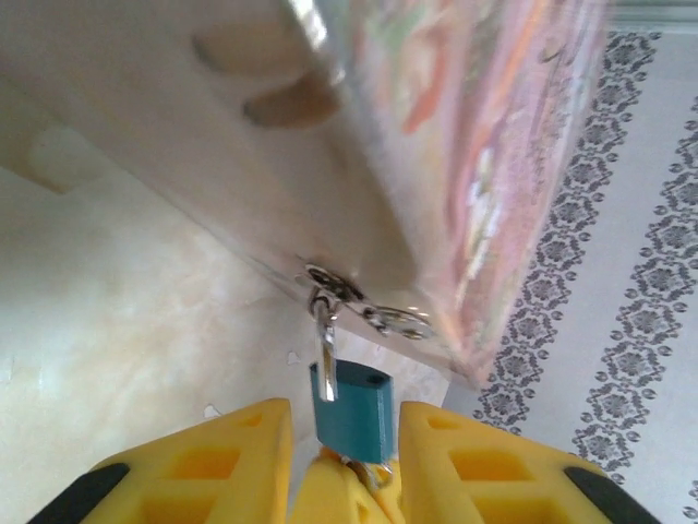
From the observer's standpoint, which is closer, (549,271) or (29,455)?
(29,455)

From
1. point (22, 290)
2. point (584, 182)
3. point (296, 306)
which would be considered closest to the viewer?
point (22, 290)

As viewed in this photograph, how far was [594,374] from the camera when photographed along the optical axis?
583 mm

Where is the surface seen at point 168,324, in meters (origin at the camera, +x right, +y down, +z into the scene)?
(-0.056, 0.019, 0.139)

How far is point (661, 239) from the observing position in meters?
0.568

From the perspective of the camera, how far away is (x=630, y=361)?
566 millimetres

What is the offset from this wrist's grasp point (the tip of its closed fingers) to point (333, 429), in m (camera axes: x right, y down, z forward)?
(-0.003, 0.012, 0.027)

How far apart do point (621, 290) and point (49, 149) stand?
0.664 m

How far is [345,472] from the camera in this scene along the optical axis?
125 mm

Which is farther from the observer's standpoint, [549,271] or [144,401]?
[549,271]

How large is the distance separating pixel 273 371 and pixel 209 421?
0.410 ft

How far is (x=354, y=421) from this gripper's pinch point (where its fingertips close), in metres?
0.024

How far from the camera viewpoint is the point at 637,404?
55.7cm

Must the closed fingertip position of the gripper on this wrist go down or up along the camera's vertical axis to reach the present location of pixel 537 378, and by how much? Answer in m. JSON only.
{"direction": "down", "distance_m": 0.128}

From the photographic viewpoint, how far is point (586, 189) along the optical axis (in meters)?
0.616

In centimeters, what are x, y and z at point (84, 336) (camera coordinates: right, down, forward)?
(-7.0, 1.9, 11.5)

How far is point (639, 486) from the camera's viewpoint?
21.49 inches

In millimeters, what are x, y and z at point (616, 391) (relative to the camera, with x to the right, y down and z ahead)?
(369, 168, 569)

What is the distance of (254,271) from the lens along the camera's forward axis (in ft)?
0.552

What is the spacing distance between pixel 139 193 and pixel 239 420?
0.071m

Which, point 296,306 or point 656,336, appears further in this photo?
point 656,336

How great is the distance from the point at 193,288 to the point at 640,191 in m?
0.649

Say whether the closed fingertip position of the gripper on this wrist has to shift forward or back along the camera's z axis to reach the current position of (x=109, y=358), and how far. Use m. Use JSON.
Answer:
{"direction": "forward", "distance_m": 0.030}

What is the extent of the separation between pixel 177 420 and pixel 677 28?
0.776 m

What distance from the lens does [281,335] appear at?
0.651ft

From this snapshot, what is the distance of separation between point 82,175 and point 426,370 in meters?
0.415

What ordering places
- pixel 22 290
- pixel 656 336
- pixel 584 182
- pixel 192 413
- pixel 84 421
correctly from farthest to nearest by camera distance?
pixel 584 182 → pixel 656 336 → pixel 192 413 → pixel 84 421 → pixel 22 290
